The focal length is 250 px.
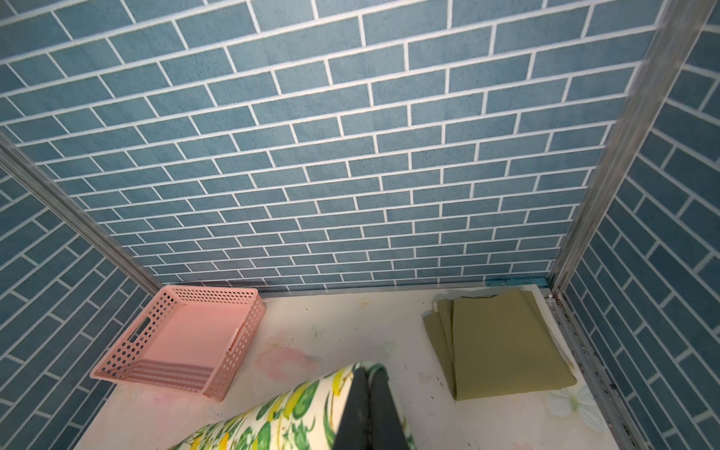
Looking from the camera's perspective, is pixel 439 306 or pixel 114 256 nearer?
pixel 439 306

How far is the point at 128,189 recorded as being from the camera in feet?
1.971

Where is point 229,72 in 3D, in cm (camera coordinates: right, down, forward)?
(-23.0, -25.5, 42.5)

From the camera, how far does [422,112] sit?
44.6 cm

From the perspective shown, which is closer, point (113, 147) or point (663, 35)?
point (663, 35)

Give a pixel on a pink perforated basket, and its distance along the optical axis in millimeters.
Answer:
(233,351), 623 millimeters

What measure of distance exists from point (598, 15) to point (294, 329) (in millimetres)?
811

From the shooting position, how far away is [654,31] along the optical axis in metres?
0.357

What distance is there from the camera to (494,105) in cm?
43.1

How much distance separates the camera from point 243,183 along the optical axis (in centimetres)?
56.7

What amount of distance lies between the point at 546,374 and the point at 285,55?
27.53 inches

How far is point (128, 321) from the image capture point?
75.6cm

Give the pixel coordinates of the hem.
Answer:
[273,425]

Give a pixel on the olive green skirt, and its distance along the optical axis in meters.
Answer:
(503, 342), 0.532 meters

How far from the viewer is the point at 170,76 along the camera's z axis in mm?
436

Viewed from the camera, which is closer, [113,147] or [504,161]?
[504,161]

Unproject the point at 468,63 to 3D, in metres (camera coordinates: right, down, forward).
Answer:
(0.158, -0.250, 0.394)

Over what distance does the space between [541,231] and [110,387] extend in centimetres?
119.5

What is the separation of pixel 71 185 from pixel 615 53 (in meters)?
1.102

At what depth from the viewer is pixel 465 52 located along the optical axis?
386 millimetres
